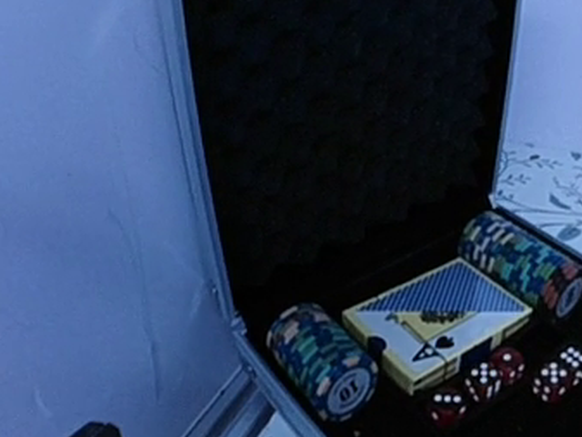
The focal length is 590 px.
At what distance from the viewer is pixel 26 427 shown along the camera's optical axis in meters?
0.25

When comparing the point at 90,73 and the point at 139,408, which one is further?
the point at 139,408

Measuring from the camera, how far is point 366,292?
34.3 centimetres

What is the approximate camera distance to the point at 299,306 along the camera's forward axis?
323mm

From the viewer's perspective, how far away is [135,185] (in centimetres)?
28.8

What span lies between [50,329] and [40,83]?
11.0 centimetres

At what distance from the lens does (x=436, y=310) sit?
324mm

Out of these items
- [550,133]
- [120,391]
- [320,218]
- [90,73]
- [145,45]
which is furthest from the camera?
[550,133]

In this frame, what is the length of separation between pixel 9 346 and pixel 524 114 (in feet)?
1.55

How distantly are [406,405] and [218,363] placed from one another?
136 mm

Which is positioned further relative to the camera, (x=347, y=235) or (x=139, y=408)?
(x=347, y=235)

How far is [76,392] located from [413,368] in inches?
6.71

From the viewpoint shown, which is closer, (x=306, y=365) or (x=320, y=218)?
(x=306, y=365)

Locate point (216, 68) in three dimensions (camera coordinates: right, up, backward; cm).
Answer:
(-3.3, 6.4, -24.7)

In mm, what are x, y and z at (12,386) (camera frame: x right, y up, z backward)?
(-126, -76, -241)

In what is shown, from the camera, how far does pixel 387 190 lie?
35.3 centimetres

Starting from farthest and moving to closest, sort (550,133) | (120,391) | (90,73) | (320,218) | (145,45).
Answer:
1. (550,133)
2. (320,218)
3. (120,391)
4. (145,45)
5. (90,73)

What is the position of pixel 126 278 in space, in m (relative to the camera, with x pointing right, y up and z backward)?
(-0.085, -0.032, -0.296)

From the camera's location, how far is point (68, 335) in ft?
0.88

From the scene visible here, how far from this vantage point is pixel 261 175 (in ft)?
0.97

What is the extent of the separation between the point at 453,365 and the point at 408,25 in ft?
0.59

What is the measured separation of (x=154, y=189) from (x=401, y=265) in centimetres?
15.5

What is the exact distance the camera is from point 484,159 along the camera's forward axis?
0.38m
